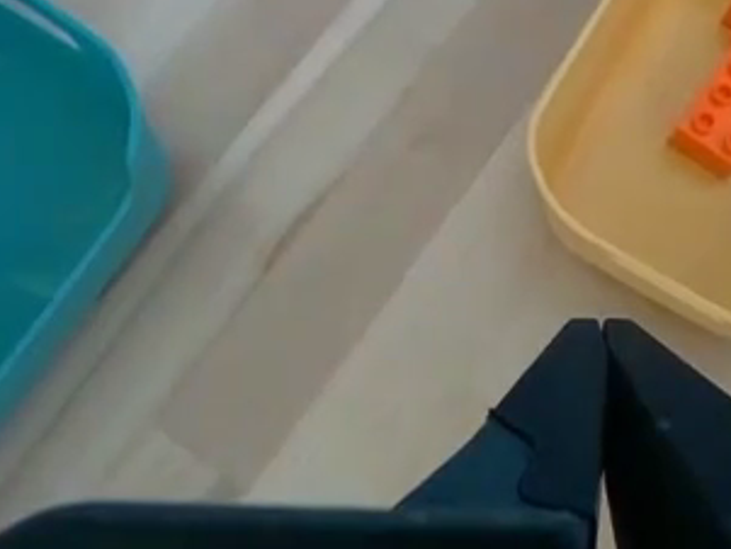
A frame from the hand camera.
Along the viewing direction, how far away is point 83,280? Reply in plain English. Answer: Close to 31.0 cm.
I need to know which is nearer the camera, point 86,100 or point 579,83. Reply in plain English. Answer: It's point 579,83.
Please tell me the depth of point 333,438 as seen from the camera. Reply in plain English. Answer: It's about 33.4 cm away.
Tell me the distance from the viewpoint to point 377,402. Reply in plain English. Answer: It's roughly 33.5 cm from the lens.
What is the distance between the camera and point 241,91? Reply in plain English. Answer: About 36.3 cm.
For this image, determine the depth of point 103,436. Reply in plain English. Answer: It's roughly 34.3 cm from the lens.
